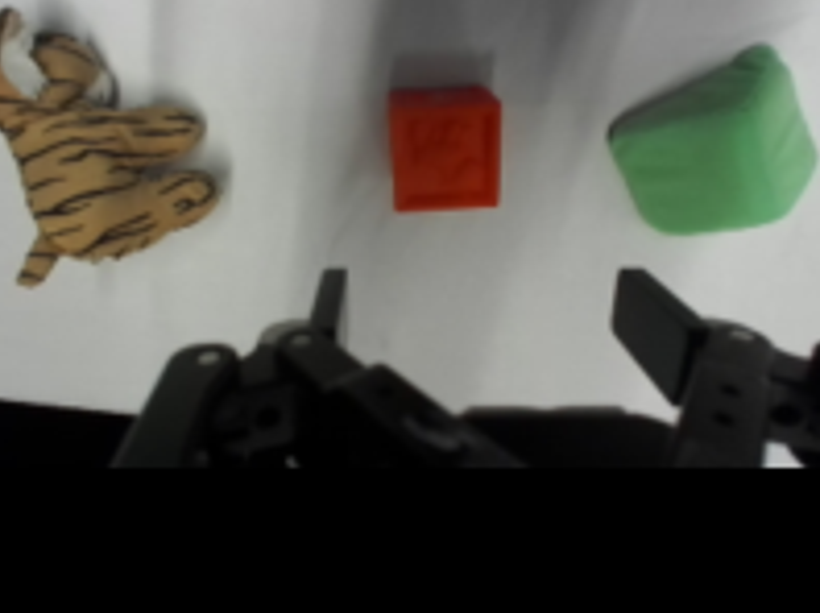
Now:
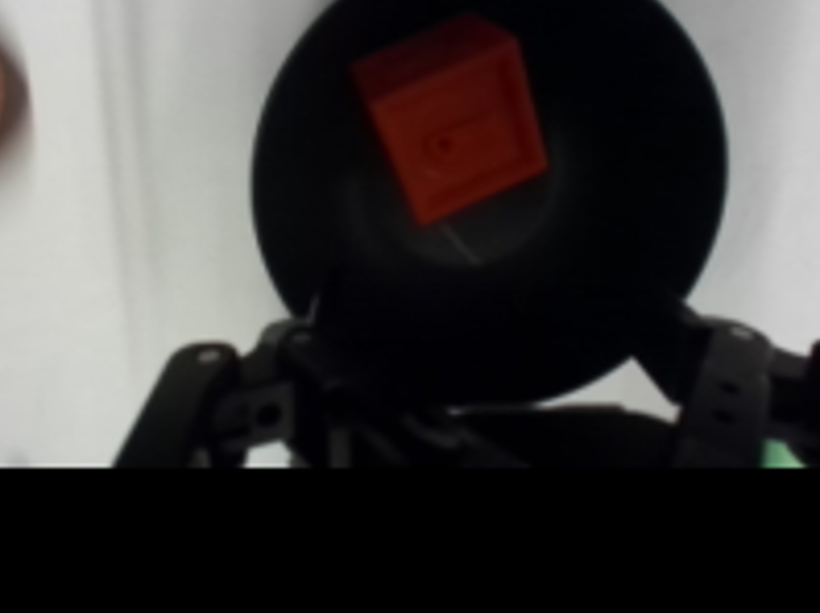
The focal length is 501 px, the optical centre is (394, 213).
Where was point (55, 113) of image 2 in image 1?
out of view
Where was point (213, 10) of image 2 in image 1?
out of view
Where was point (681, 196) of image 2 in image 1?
out of view
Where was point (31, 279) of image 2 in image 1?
out of view
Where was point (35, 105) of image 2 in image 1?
out of view
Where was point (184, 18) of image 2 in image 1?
out of view
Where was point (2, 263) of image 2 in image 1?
out of view
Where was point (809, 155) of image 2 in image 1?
out of view
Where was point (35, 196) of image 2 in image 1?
out of view
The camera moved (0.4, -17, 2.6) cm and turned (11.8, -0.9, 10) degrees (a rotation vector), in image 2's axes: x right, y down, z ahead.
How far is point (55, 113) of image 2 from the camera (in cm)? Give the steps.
Same point in image 1: out of view, so can't triangulate
Depth: about 24.0 cm
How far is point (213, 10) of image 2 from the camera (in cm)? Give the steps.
Same point in image 1: out of view, so can't triangulate
Depth: about 23.3 cm
